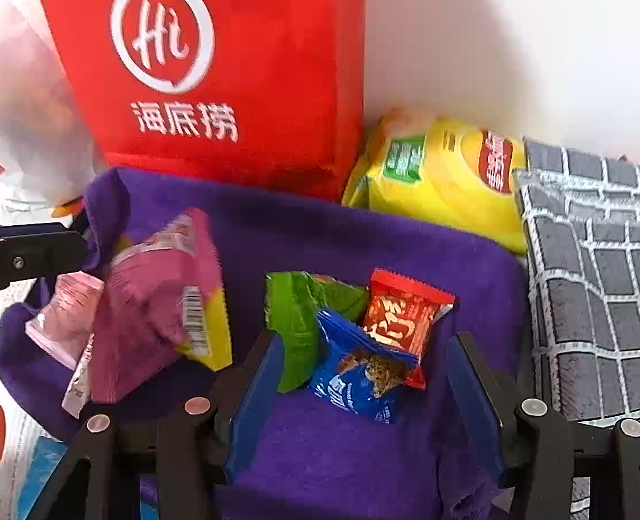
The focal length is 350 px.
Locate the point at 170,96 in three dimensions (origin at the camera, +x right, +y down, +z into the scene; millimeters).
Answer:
(-102, -105, 198)

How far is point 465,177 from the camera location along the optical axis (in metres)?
0.232

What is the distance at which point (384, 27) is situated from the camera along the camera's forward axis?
22.7cm

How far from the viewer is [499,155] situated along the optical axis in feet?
0.787

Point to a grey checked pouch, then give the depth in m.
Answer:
(632, 288), 0.179 m

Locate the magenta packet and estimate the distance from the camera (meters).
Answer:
(154, 305), 0.173 meters

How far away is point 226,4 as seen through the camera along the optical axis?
0.138 meters

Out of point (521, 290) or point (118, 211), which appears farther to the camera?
point (118, 211)

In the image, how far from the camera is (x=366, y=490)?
0.157 meters

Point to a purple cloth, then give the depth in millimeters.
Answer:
(359,459), 167 millimeters

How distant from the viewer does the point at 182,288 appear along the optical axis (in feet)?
0.591

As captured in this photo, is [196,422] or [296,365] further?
[296,365]

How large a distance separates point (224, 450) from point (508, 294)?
0.599 ft

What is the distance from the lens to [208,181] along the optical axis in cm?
25.0

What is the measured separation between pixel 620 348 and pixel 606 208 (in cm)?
10.8

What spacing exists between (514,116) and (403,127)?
0.107 meters

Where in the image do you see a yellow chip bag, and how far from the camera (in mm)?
(444, 180), 231 mm

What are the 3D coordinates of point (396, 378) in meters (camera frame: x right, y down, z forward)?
(0.037, 0.059, 0.164)

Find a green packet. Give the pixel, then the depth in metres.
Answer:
[296,317], 0.167 metres

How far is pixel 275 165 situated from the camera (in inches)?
8.86

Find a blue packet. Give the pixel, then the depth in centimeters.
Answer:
[359,374], 16.7 centimeters

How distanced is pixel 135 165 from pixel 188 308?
6.38 inches

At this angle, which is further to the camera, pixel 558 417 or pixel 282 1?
pixel 282 1
